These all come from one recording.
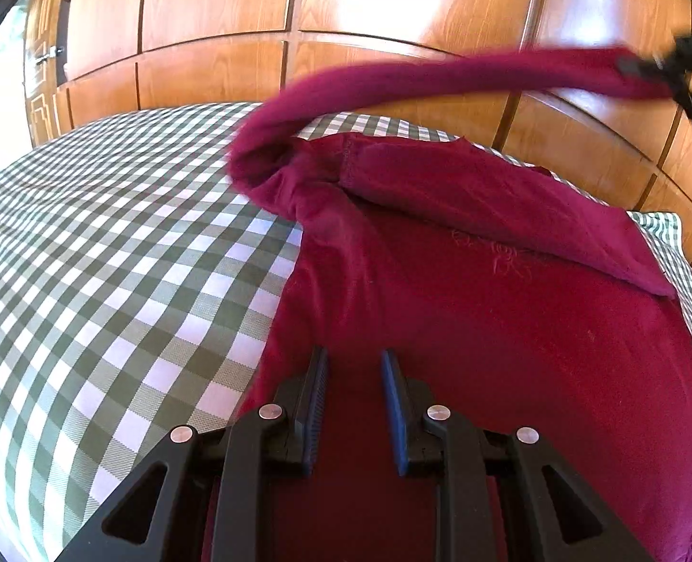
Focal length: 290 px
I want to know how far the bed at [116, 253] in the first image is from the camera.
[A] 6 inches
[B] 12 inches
[A]
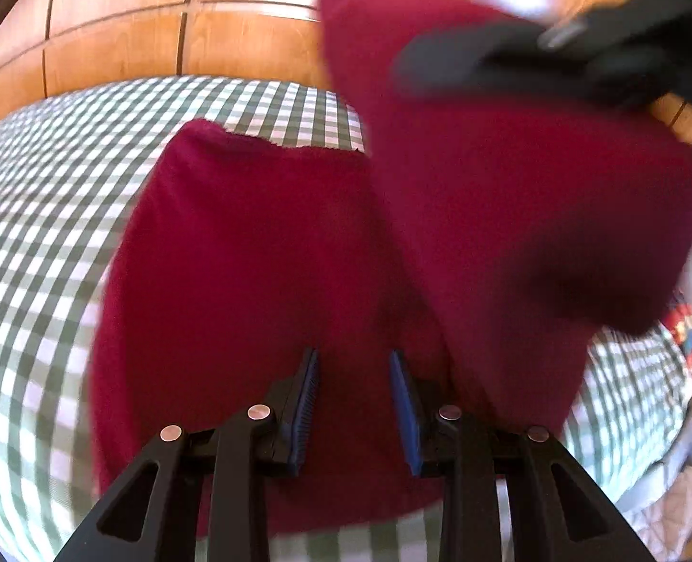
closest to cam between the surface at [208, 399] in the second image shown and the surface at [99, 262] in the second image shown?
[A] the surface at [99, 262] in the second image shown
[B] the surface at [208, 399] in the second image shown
[B]
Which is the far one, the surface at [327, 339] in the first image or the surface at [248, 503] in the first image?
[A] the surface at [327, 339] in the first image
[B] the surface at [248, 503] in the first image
[A]
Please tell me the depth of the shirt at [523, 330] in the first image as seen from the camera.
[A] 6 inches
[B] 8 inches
[A]
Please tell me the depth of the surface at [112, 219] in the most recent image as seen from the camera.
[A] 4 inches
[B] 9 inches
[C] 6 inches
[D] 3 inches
[C]
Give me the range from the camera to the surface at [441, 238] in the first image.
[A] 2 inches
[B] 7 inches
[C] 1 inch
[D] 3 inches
[B]
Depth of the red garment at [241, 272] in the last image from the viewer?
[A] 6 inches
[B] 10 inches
[A]
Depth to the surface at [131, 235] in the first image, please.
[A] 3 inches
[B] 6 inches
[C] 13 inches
[B]
